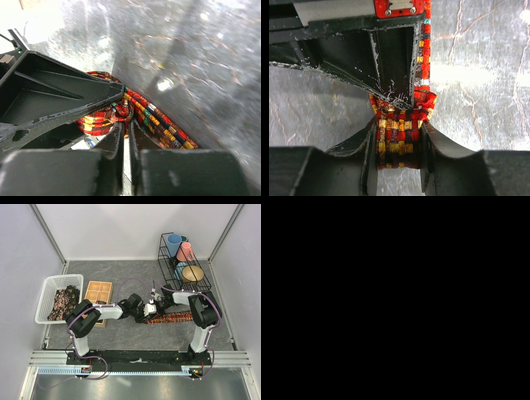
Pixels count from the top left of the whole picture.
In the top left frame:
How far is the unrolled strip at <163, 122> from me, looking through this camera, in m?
0.118 metres
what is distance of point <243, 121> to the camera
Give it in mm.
77 millimetres
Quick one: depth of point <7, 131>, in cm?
8.8 centimetres
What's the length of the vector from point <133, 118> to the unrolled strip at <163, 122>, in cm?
2.8 centimetres
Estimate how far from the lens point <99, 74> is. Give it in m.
0.145 metres
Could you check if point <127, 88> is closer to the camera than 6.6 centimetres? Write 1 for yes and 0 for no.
0
